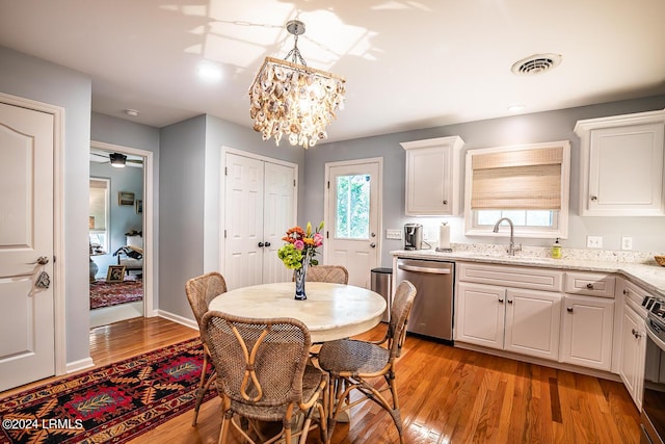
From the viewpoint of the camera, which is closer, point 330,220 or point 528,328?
point 528,328

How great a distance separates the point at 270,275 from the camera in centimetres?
434

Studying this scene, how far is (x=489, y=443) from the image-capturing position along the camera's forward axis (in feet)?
5.82

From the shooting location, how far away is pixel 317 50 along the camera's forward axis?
2186 mm

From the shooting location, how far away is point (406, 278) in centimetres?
341

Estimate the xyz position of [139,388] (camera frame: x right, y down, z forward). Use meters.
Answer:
(-1.42, 1.22, 2.28)

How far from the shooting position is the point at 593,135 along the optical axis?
2770 mm

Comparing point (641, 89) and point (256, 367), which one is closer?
point (256, 367)

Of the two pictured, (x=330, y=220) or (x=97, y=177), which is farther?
(x=97, y=177)

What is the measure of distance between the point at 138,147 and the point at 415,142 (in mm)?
3402

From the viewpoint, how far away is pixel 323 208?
4.73 metres

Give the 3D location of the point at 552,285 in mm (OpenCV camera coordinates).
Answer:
(1905, 549, 2688)

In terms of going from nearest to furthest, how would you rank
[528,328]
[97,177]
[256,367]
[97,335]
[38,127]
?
[256,367]
[38,127]
[528,328]
[97,335]
[97,177]

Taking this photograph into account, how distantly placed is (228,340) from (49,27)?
2.32 meters

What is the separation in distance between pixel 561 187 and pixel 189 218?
159 inches

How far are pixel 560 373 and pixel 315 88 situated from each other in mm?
3045

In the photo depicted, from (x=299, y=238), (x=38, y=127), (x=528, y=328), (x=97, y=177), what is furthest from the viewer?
(x=97, y=177)

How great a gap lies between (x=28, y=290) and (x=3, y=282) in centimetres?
15

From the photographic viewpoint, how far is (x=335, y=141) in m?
4.66

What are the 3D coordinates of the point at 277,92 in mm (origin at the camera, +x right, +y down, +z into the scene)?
(-296, -704, 1681)

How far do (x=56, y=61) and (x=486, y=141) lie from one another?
407cm

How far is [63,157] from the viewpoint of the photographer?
8.09 feet

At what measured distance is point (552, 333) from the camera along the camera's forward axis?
269 cm
